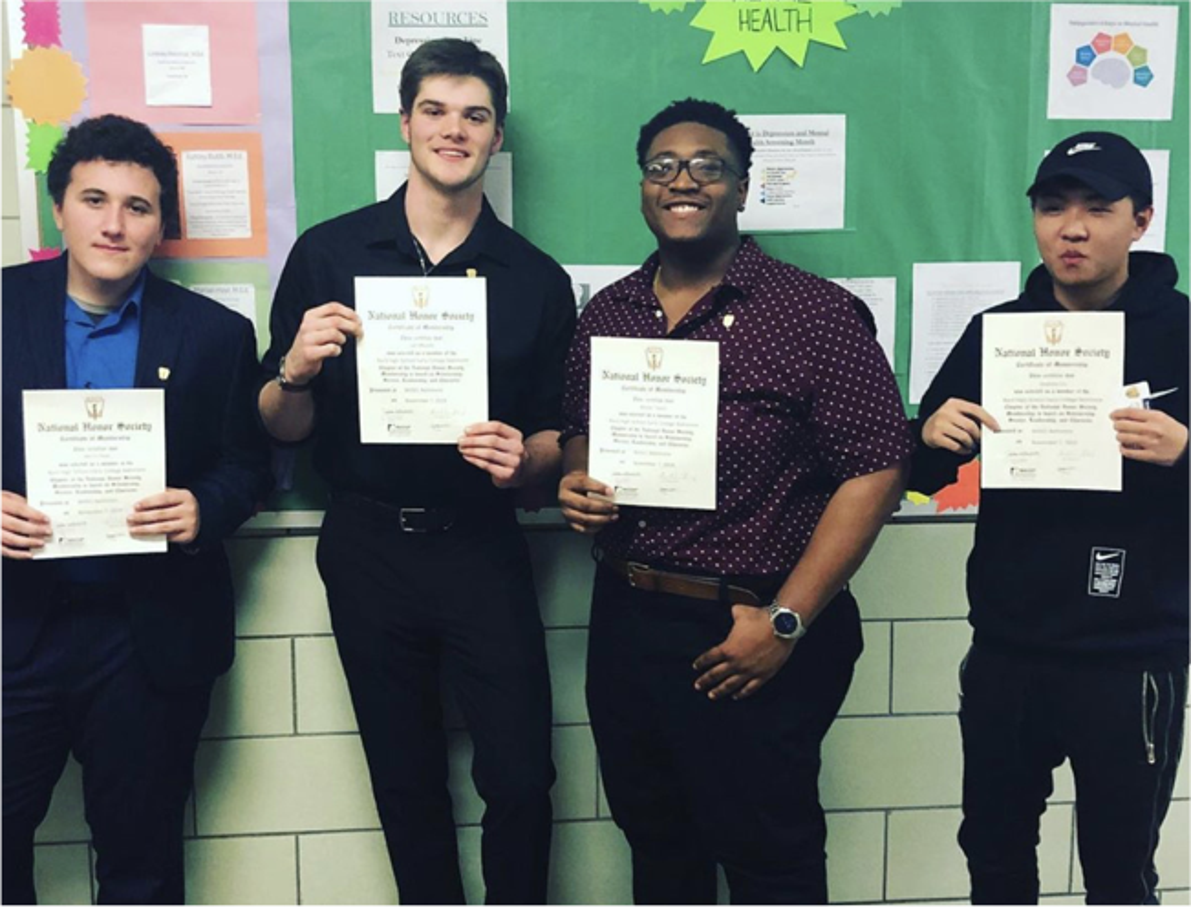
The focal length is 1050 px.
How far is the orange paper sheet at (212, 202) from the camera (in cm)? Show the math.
Edge pixels: (212, 131), (212, 258)
True span ≈ 23.7 cm
Span in pixels = 258 − 131 = 127 px
Depth = focal length × true span ÷ span in pixels = 1050 × 23.7 ÷ 127 = 195.9 cm
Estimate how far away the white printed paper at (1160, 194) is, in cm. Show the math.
Edge pixels: (1156, 149), (1148, 250)
True span ≈ 20.1 cm
Span in pixels = √((1156 − 1148)² + (250 − 149)²) = 101 px
Depth = focal length × true span ÷ span in pixels = 1050 × 20.1 ÷ 101 = 209.0 cm
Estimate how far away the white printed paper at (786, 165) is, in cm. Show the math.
Edge pixels: (792, 114), (792, 232)
True span ≈ 22.7 cm
Span in pixels = 232 − 114 = 118 px
Depth = focal length × true span ÷ span in pixels = 1050 × 22.7 ÷ 118 = 202.0 cm
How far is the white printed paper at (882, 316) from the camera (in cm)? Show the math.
Edge pixels: (891, 276), (891, 366)
True span ≈ 17.7 cm
Span in pixels = 366 − 276 = 90 px
Depth = focal length × true span ÷ span in pixels = 1050 × 17.7 ÷ 90 = 206.5 cm
